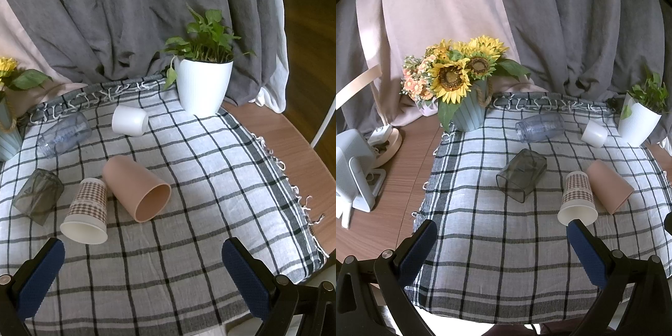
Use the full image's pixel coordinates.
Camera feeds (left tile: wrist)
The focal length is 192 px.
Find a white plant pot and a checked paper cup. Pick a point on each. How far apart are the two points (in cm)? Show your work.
White plant pot: at (203, 85), depth ≈ 36.9 cm
Checked paper cup: at (87, 208), depth ≈ 26.9 cm
Gap across the image ≈ 33.3 cm
Depth gap = 36.9 − 26.9 = 10.0 cm
Distance = √(gap across the image² + depth gap²) = √(33.3² + 10.0²) = 34.8 cm
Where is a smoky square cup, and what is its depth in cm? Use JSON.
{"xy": [38, 197], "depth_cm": 30.4}
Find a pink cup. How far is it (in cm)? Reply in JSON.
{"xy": [136, 192], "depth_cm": 27.0}
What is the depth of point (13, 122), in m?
0.405
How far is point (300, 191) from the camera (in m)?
0.306
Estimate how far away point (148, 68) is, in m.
0.489
